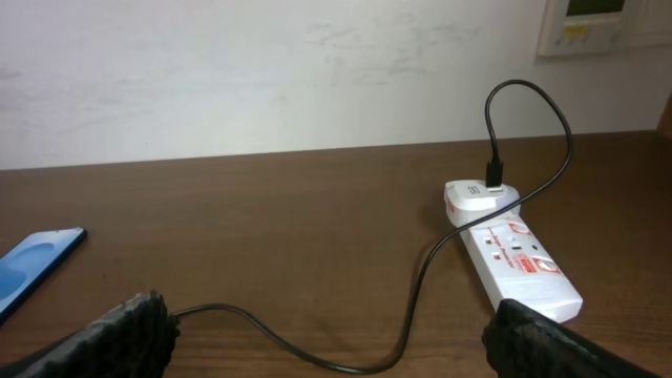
Q1. Give me the side offset to the white adapter at (521, 276), measured from the fingertips.
A1. Right by 160 mm.

Q2. How far should the end effector advance along its axis to be level with the white adapter at (521, 276)?
A2. About 161 mm.

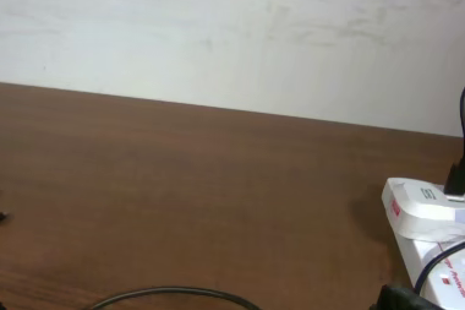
Q3. Give me the side offset to the white adapter at (437, 221), measured from the fingertips.
A3. Right by 203 mm.

Q4. How far should the end effector advance along its axis to be level with the white adapter at (437, 221)?
A4. About 200 mm.

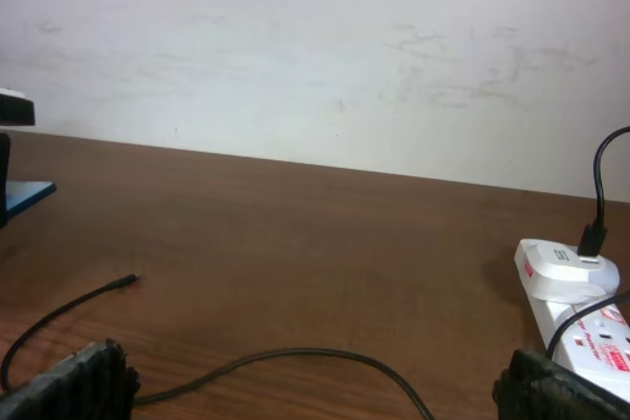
Q5. Give me the side offset to the white adapter at (598, 353), measured from the fingertips.
A5. Right by 202 mm.

Q6. How far should the end effector advance along its axis to be level with the white adapter at (598, 353)?
A6. About 150 mm.

